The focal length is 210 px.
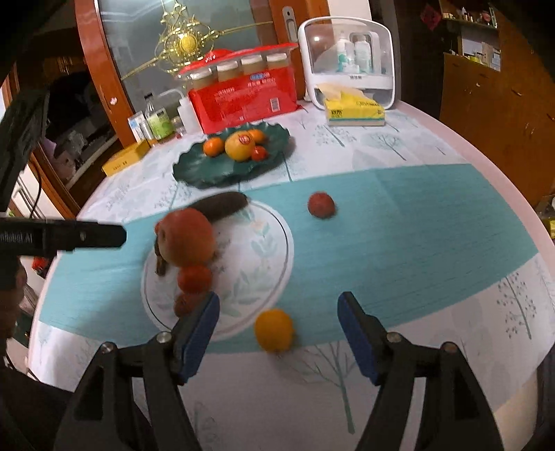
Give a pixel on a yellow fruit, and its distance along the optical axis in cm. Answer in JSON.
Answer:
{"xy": [240, 146], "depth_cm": 33.8}

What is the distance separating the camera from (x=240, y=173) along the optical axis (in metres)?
0.31

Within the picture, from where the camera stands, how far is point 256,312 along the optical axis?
0.19m

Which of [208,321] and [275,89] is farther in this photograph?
[275,89]

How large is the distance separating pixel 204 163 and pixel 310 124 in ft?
0.89

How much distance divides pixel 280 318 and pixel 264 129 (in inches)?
16.66

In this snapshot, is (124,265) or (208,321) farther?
(124,265)

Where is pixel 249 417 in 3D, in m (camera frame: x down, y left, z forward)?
(0.147, 0.023, 0.128)

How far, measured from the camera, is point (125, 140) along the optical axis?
0.67m

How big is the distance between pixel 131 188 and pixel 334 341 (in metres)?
0.56

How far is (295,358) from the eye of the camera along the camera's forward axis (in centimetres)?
15.8

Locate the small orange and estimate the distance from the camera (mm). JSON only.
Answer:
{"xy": [273, 329], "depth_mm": 150}

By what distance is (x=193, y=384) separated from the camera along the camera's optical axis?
5.94 inches

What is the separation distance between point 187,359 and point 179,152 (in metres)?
0.58

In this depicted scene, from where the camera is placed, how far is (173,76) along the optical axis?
0.54 metres

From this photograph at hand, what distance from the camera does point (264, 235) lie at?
25.3cm

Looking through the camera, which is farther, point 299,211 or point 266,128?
point 266,128

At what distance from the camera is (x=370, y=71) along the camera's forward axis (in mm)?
402

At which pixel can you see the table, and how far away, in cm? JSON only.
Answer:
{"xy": [433, 180], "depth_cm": 26.4}

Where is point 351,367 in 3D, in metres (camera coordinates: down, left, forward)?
(0.106, -0.060, 0.143)
